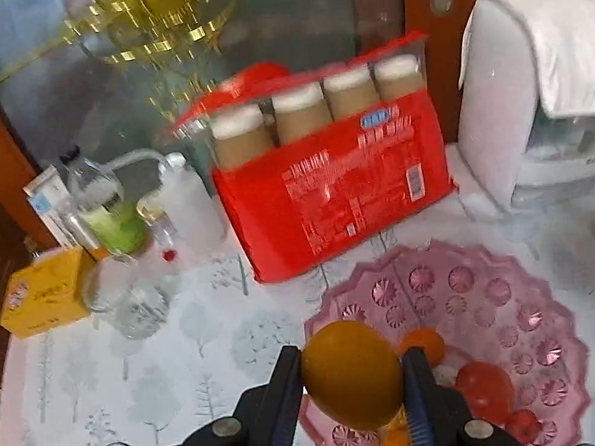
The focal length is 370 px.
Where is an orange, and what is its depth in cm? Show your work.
Pixel: (349, 366)
Endpoints: (320, 409), (388, 341)
Size in the image = √((388 − 320)² + (409 − 341)²) = 96 px
Physical size ≈ 3.0 cm
Depth = focal length × physical size / size in the image = 370 × 3.0 / 96 = 11.6 cm
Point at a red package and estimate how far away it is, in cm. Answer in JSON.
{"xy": [299, 205], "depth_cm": 39.0}
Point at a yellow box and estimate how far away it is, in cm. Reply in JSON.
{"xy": [42, 298], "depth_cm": 41.6}
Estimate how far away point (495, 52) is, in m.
0.344
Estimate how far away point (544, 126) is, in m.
0.359
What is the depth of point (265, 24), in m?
0.405
